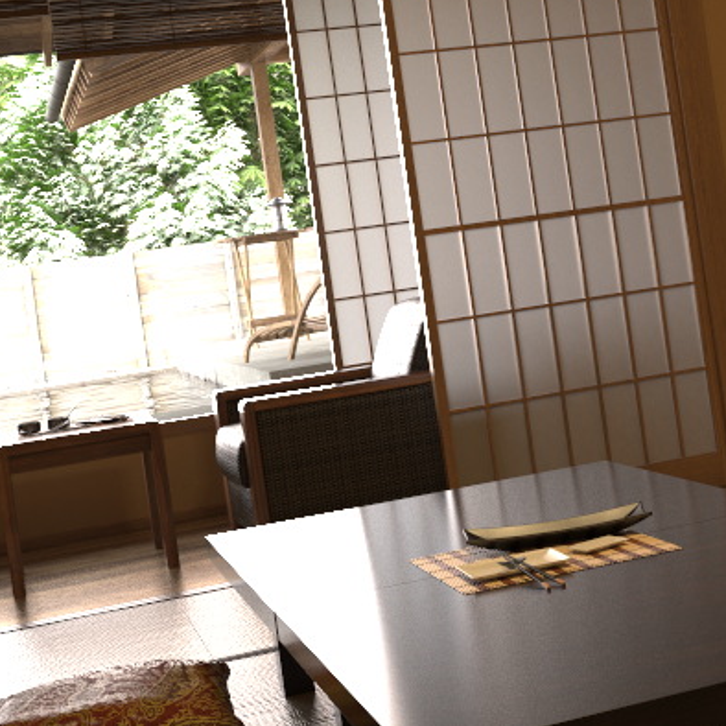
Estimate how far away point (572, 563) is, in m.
2.974
